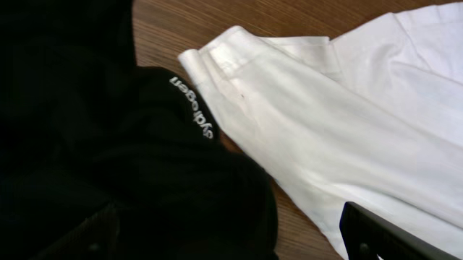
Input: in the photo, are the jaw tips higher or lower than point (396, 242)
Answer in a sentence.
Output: The jaw tips are higher in the photo.
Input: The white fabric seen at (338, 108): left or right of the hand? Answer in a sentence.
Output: I'd say right.
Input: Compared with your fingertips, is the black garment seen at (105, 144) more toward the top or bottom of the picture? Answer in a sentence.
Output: The black garment seen at (105, 144) is closer to the top edge than the fingertips.
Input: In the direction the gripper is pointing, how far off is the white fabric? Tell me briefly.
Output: Something like 14.2 centimeters.
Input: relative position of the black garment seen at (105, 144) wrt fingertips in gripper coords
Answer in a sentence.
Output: Shift 7.8 centimeters left, 0.1 centimeters up and 5.6 centimeters forward.
